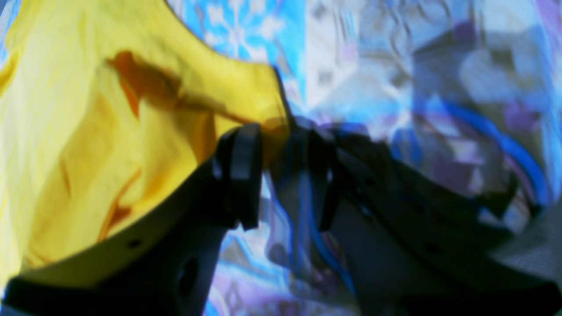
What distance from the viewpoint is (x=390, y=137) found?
103 millimetres

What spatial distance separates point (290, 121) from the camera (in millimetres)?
123

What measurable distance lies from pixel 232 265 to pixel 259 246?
2.1 centimetres

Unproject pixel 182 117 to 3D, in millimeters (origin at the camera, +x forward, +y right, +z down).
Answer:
(139, -57, -24)

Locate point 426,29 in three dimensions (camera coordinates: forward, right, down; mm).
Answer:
(99, 60, -53)

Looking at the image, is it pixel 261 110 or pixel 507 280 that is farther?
pixel 261 110

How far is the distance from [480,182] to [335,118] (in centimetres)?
6.2

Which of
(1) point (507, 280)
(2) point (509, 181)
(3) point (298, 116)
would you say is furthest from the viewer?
(3) point (298, 116)

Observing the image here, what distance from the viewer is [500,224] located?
0.288 feet

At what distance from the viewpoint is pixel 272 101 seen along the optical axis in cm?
12.7

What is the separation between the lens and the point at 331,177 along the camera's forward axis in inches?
3.28

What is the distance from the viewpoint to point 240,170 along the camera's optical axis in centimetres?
8.3

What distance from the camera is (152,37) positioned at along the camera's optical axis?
153 mm

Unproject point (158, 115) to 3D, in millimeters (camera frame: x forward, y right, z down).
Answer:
(143, -73, -26)

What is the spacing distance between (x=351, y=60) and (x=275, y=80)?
39 mm

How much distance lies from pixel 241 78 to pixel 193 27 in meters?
0.054

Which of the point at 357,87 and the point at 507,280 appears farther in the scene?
the point at 357,87

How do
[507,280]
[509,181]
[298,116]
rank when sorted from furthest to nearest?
[298,116]
[509,181]
[507,280]

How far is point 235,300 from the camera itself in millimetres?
132

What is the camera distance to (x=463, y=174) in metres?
0.092

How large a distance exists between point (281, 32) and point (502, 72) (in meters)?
0.097

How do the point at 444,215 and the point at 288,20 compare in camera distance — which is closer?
the point at 444,215
